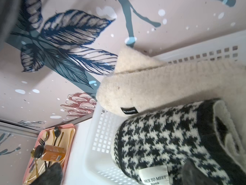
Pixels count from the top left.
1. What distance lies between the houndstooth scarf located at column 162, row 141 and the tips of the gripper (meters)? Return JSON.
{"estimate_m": 0.12}
